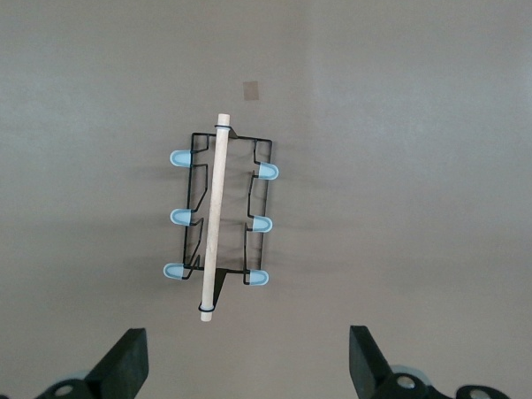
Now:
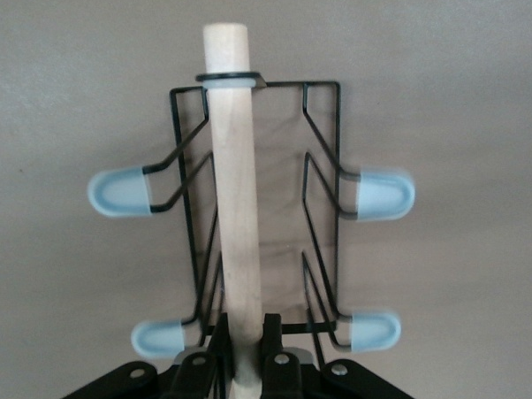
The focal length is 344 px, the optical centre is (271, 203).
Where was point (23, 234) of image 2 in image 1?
[94, 189]
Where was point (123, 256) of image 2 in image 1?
[146, 211]
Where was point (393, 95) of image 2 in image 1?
[298, 154]
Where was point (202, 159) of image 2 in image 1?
[201, 165]
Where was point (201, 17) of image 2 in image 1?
[216, 102]
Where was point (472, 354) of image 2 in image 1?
[330, 307]
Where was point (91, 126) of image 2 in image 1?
[150, 139]
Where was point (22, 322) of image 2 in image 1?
[73, 241]
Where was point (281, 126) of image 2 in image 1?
[243, 158]
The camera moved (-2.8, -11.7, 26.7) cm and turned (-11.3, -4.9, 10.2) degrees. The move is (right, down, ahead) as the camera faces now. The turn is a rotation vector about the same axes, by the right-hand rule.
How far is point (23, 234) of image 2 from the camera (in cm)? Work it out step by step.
In image 1: (94, 189)
Lens distortion: small
Without the rotation = (94, 189) rotated by (11.3, 4.9, -10.2) degrees = (121, 151)
Disparity in x = 121 - 23 = 98 px
Pixels from centre = 121 - 271 = -150 px
Depth = (focal length * move right - pixels from centre * move ahead) / disparity = (344 * (-2.8) - (-150) * 26.7) / 98 = (-963.2 - (-4005)) / 98 = 3041.8 / 98 = 31.0 cm
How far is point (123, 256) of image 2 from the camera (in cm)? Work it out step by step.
In image 1: (146, 211)
Lens distortion: small
Without the rotation = (146, 211) rotated by (11.3, 4.9, -10.2) degrees = (175, 163)
Disparity in y = 163 - 256 = -93 px
Pixels from centre = 163 - 203 = -40 px
Depth = (focal length * move down - pixels from centre * move ahead) / disparity = (344 * (-11.7) - (-40) * 26.7) / (-93) = (-4024.8 - (-1068)) / (-93) = -2956.8 / (-93) = 31.8 cm
